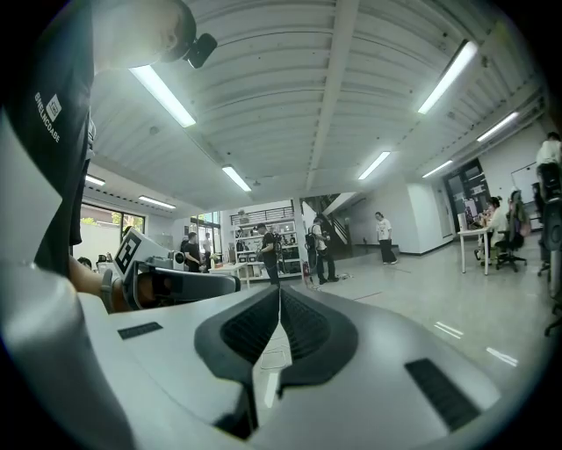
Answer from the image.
1. Estimate the distance from the camera to the spot at (381, 288). Use m.
1.93
2. Compute the depth of the spot at (205, 278) in camera coordinates. Use m.
0.12
3. How far from the camera would you say the spot at (268, 174) is in m?
3.11
4. 3.6m: is the spot at (221, 144) farther than that from the camera? (Y/N)
N
5. Range to the spot at (399, 250) in m?
3.67
